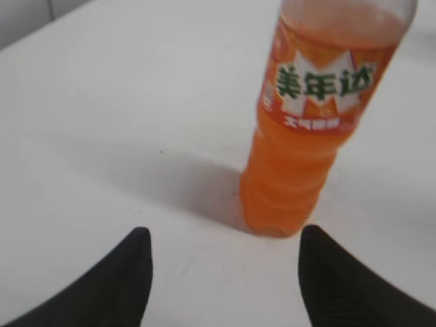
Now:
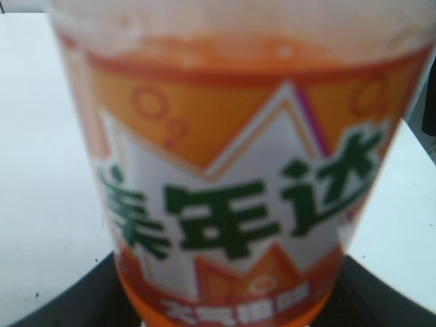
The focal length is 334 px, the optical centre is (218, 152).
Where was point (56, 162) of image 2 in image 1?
[230, 32]
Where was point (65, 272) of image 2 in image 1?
[242, 84]
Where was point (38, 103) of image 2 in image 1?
out of view
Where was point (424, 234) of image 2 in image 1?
out of view
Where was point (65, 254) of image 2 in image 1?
[241, 77]
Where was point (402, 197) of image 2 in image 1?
out of view
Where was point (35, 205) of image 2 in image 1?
[221, 51]
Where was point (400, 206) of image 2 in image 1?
out of view
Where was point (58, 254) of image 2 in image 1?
[238, 76]
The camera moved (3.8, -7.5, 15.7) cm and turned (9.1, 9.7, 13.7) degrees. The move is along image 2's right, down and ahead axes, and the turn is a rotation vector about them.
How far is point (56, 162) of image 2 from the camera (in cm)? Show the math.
Match in image 1: (230, 32)
Lens distortion: small
With the camera's turn undone = (230, 32) rotated by (-9.1, -9.7, -13.7) degrees = (152, 95)
Shift in x = 152 - 56 = 96 px
Pixels from centre = 152 - 218 = -66 px
Depth = (focal length * move right - pixels from centre * move ahead) / shift = (334 * 3.8 - (-66) * 15.7) / 96 = (1269.2 - (-1036.2)) / 96 = 2305.4 / 96 = 24.0 cm
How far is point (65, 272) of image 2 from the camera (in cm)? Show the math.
Match in image 1: (242, 84)
Lens distortion: small
With the camera's turn undone = (242, 84) rotated by (-9.1, -9.7, -13.7) degrees = (175, 140)
Shift in y = 140 - 272 = -132 px
Pixels from centre = 140 - 152 = -12 px
Depth = (focal length * move down - pixels from centre * move ahead) / shift = (334 * (-7.5) - (-12) * 15.7) / (-132) = (-2505 - (-188.4)) / (-132) = -2316.6 / (-132) = 17.6 cm
